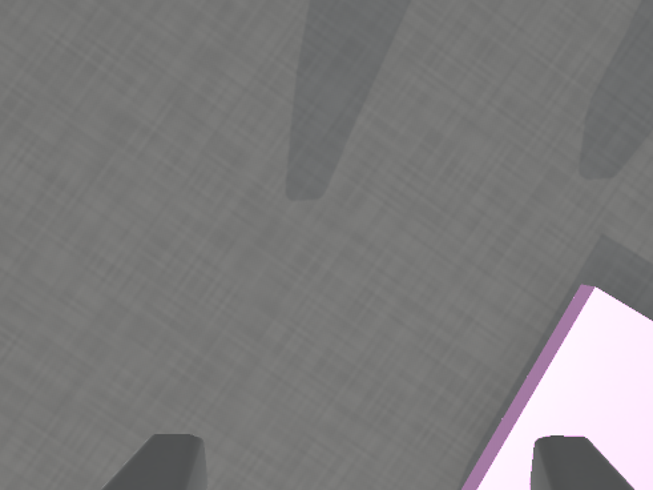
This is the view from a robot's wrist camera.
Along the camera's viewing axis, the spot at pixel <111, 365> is 138 millimeters out.
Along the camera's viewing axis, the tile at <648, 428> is 130 millimeters out.
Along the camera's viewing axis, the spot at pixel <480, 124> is 137 millimeters out.
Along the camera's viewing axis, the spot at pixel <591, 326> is 130 millimeters out.
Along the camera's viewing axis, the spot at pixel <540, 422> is 130 millimeters out.
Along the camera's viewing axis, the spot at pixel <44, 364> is 138 millimeters out.
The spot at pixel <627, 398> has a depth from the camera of 130 millimeters.
